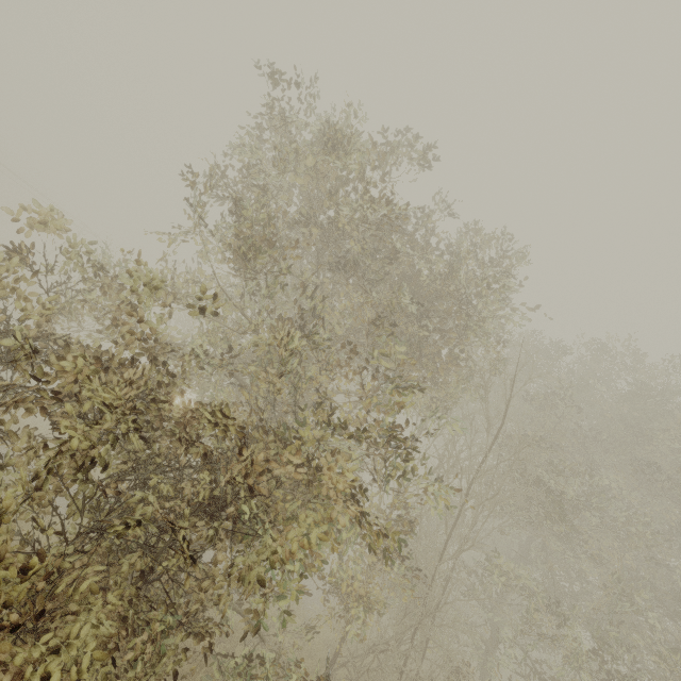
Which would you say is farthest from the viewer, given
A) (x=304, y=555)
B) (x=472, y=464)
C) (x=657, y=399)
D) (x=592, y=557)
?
(x=657, y=399)

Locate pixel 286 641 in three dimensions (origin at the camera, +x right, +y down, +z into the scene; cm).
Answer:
(-171, 956, 1083)

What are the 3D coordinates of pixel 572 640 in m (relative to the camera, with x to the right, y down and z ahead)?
(6.01, 7.75, 8.80)

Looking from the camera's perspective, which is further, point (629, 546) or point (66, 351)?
point (629, 546)

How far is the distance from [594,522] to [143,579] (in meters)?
12.0

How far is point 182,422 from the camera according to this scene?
419 centimetres

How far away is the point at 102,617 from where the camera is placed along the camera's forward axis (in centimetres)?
303

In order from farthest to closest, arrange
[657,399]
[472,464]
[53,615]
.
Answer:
[657,399] → [472,464] → [53,615]

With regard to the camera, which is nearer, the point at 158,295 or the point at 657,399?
the point at 158,295

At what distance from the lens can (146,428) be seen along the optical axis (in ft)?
13.7

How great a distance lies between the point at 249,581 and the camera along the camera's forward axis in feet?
10.7

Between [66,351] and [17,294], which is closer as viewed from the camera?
[66,351]

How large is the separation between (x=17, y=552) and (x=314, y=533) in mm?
2576

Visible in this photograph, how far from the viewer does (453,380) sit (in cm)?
817

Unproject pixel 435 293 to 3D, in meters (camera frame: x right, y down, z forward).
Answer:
(2.13, -1.06, 7.60)

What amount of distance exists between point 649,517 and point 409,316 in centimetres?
953

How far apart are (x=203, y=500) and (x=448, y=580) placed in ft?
28.3

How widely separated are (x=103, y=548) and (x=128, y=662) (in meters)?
1.59

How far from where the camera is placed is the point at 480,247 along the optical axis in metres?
8.38

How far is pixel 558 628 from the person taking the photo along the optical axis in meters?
8.93

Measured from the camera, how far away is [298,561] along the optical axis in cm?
438

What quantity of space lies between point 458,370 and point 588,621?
847 centimetres

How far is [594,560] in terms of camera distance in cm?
1091
